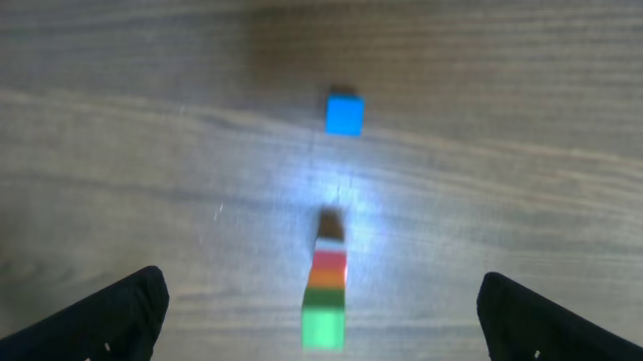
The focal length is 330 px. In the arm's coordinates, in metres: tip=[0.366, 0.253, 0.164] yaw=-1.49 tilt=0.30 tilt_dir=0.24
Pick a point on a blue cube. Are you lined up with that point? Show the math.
Blue cube: pixel (343, 114)
Spot straight below the gripper: (334, 176)
Gap right in the picture ≈ 0.006 m
Gap up in the picture ≈ 0.052 m
Picture right, in the arm's axes = (cos(yaw), sin(yaw)) = (cos(-1.49), sin(-1.49)) = (0.081, -0.997)
Picture up, in the arm's axes = (-sin(yaw), cos(yaw)) = (0.997, 0.081)
Move = gap right × picture right + gap up × picture up = 0.006 × (0.081, -0.997) + 0.052 × (0.997, 0.081) = (0.052, -0.002) m
Goal = tip + move = (0.366, 0.253) + (0.052, -0.002) = (0.418, 0.251) m
Length of the move = √(0.052² + (-0.002)²) = 0.052 m
Lined up (within 0.02 m)? 0.052 ≥ 0.02, so no
